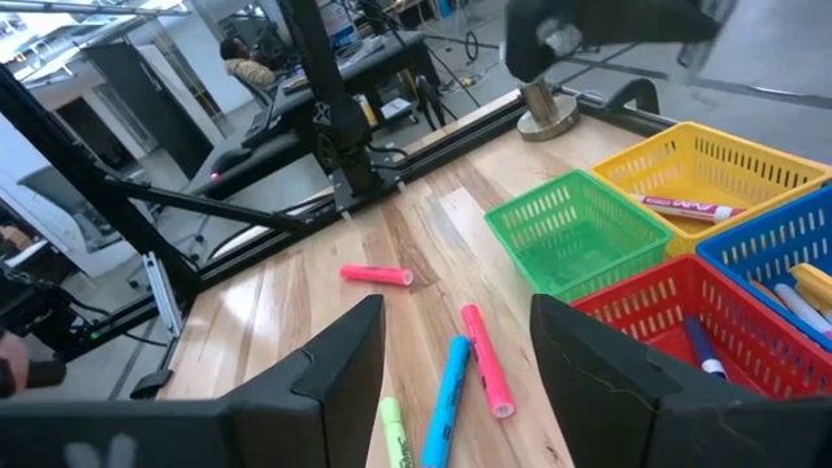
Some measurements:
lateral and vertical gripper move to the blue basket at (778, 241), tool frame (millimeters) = right 247 / down 53
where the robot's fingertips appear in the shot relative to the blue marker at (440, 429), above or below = above
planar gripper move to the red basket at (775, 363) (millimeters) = right 200 / down 101
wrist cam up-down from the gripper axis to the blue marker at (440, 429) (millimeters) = down 195
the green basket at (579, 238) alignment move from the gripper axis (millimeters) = right 158 / down 102
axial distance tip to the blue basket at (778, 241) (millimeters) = 183
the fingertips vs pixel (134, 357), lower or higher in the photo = higher
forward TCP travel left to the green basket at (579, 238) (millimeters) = 318
